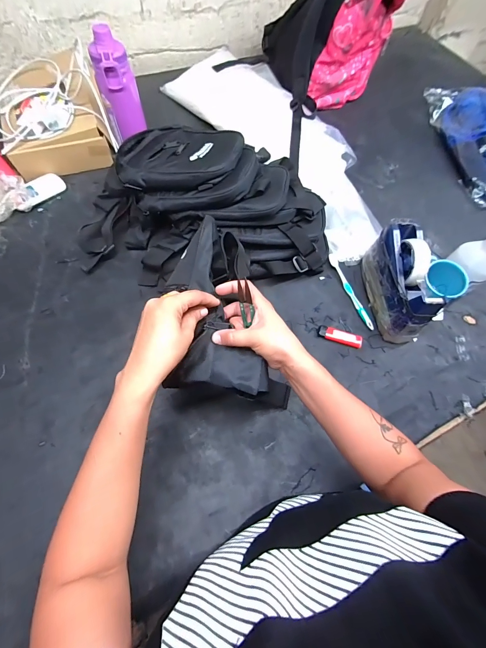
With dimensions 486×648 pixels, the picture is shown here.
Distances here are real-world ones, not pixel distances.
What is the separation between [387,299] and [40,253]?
70.3cm

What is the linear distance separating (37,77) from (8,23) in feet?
0.619

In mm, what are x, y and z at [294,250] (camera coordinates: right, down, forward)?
(101, -144, 552)

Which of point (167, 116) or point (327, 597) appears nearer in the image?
point (327, 597)

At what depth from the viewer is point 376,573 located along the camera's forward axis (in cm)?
19.9

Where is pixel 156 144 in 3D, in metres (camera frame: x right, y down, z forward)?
(-0.173, -0.362, 0.566)

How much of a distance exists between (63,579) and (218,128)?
2.987ft

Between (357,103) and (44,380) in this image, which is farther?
(357,103)

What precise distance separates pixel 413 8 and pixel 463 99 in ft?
2.084

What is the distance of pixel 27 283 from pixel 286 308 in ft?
1.697

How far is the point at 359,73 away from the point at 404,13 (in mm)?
696

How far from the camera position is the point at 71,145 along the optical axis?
63.1 cm

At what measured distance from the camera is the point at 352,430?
34.5 cm

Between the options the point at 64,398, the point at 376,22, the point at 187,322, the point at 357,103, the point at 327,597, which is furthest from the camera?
the point at 357,103

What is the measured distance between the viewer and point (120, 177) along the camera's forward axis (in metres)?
0.518

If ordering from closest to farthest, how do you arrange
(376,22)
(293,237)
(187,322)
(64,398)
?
(187,322)
(64,398)
(293,237)
(376,22)

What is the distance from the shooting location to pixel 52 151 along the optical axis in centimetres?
63.5

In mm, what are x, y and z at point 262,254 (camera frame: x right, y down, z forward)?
(39, -138, 556)

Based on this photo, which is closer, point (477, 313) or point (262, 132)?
point (477, 313)

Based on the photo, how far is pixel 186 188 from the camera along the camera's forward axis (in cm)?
50.2

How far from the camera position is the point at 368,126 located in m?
0.858

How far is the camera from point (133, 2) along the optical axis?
0.763 meters

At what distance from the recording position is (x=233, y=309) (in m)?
0.400
